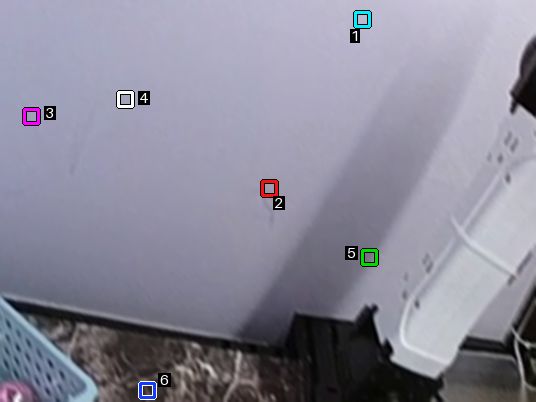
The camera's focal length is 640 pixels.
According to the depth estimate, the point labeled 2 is 0.659 m from the camera.
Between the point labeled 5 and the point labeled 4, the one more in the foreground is the point labeled 4.
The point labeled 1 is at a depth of 0.584 m.
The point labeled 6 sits 0.569 m from the camera.
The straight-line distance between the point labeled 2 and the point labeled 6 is 0.235 m.
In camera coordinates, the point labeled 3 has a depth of 0.609 m.
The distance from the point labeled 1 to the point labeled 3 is 0.340 m.
